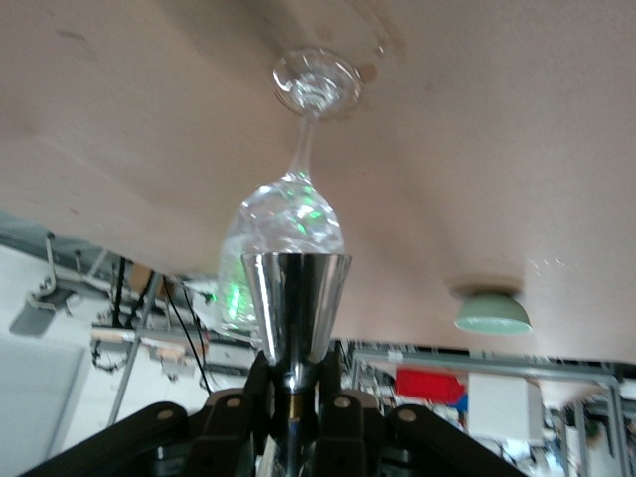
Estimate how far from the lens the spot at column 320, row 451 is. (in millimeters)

89 millimeters

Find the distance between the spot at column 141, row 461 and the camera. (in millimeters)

105 millimeters

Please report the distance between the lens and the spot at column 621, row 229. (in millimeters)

436 millimeters

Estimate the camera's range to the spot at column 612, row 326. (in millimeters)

818 millimeters

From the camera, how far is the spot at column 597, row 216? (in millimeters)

417 millimeters

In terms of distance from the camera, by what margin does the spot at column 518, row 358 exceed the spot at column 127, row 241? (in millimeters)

1039 millimeters

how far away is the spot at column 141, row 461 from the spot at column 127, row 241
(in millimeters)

717 millimeters

